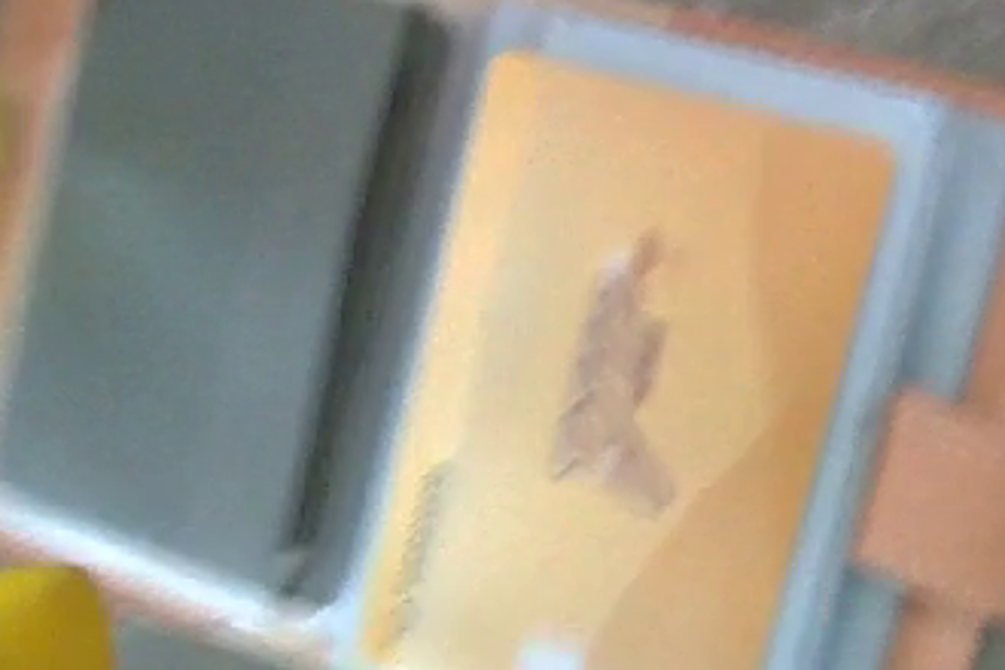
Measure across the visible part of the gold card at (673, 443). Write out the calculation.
Physical size ≈ 5.3 cm
Edges: (418, 374), (812, 481)
Size in pixels = sqrt((812 - 418)^2 + (481 - 374)^2) = 408 px
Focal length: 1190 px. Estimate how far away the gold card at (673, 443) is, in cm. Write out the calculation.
Depth = focal length * physical size / size in pixels = 1190 * 5.3 / 408 = 15.5 cm
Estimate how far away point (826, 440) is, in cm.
14.0
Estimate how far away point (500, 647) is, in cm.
15.1
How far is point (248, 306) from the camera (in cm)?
16.6
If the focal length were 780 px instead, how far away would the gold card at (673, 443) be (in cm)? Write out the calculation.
Depth = focal length * physical size / size in pixels = 780 * 5.3 / 408 = 10.1 cm
